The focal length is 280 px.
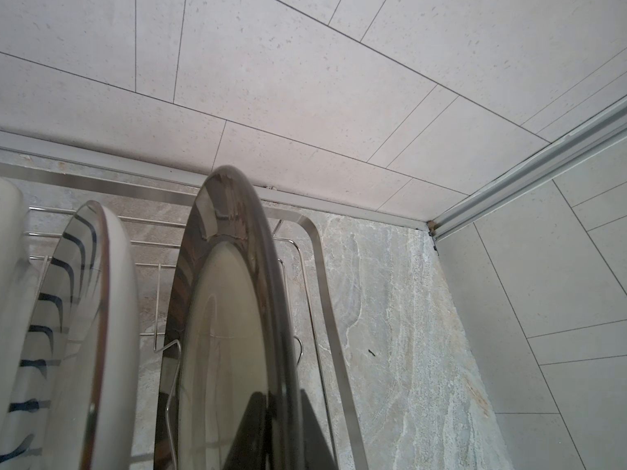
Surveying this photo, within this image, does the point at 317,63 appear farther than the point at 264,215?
Yes

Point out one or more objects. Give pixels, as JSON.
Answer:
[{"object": "brown-rimmed plate", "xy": [230, 325]}]

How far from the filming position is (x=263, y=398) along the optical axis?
8.4cm

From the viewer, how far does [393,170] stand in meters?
0.464

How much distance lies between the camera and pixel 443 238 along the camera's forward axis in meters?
0.618

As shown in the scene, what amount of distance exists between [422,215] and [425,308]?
0.654 ft

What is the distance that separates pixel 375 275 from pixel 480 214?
261 millimetres

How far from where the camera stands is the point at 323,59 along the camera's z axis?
11.58 inches

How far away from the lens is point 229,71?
0.916ft

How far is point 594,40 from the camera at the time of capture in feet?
1.123

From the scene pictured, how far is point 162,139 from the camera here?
32.3cm

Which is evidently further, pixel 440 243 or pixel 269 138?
pixel 440 243

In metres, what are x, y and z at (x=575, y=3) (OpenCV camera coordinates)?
(0.233, -0.197, 0.307)

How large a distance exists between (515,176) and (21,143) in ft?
2.221

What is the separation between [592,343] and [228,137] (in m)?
0.548

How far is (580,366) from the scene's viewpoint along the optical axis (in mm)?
433

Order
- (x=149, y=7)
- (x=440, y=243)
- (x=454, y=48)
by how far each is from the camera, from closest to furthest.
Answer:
1. (x=149, y=7)
2. (x=454, y=48)
3. (x=440, y=243)

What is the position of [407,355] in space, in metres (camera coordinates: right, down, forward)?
(0.125, 0.156, 0.398)
